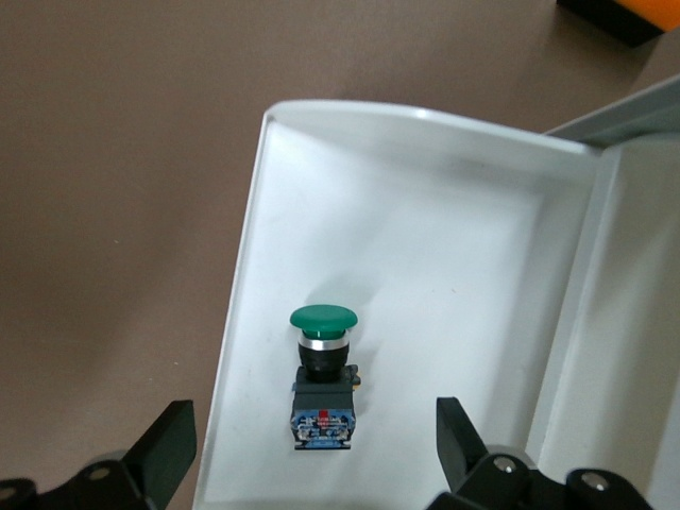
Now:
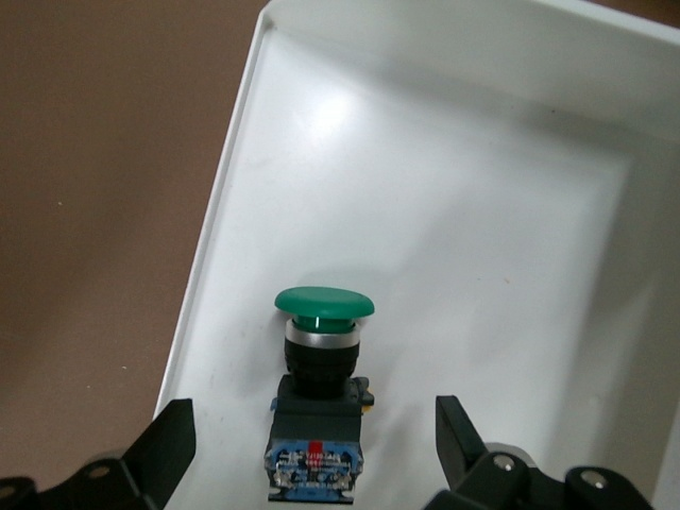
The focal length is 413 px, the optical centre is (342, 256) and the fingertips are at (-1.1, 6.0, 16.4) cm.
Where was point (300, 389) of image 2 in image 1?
[310, 376]
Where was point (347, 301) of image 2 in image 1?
[339, 317]
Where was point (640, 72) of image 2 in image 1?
[531, 152]
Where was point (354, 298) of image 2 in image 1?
[343, 313]
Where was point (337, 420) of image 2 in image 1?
[337, 395]
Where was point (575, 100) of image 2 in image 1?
[496, 160]
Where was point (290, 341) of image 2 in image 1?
[301, 345]
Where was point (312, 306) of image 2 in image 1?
[315, 323]
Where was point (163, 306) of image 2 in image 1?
[202, 315]
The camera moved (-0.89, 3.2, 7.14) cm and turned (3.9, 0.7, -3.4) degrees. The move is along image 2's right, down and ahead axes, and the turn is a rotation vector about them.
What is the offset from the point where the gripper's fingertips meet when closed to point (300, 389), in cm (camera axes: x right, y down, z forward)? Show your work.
Match in image 1: (310, 376)
Lens distortion: small
With the camera's turn undone = (310, 376) rotated by (-3.9, -0.7, 3.4) degrees = (296, 405)
Shift in y = 405 - 389 = 16 px
Pixels from centre = 405 - 256 = 149 px
Depth = (focal length × move down - pixels from centre × move ahead) / shift = (413 × 3.2 - 149 × 7.14) / 16 = (1321.6 - 1063.86) / 16 = 257.74 / 16 = 16.1 cm
Right of the camera = (x - centre x) × depth / focal length = (300 - 342) × 16.1 / 413 = -1.6 cm
Down from the camera = (y - centre y) × depth / focal length = (389 - 256) × 16.1 / 413 = 5.2 cm
Offset = (right, down, depth) - fingertips = (-1.6, 5.2, 16.1) - (-1.1, 6.0, 16.4) = (-0.5, -0.8, -0.3) cm
Between the fingers? yes
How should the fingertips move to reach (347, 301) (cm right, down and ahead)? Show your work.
Match in image 1: (339, 317)
Lens distortion: small
With the camera's turn undone = (339, 317) rotated by (-3.9, -0.7, 3.4) degrees = (329, 346)
Shift in y = 346 - 301 = 45 px
Pixels from centre = 346 - 256 = 90 px
Depth = (focal length × move down - pixels from centre × move ahead) / shift = (413 × 3.2 - 90 × 7.14) / 45 = (1321.6 - 642.6) / 45 = 679 / 45 = 15.1 cm
Right of the camera = (x - centre x) × depth / focal length = (347 - 342) × 15.1 / 413 = 0.2 cm
Down from the camera = (y - centre y) × depth / focal length = (301 - 256) × 15.1 / 413 = 1.6 cm
Offset = (right, down, depth) - fingertips = (0.2, 1.6, 15.1) - (-1.1, 6.0, 16.4) = (1.3, -4.4, -1.3) cm
Between the fingers? no
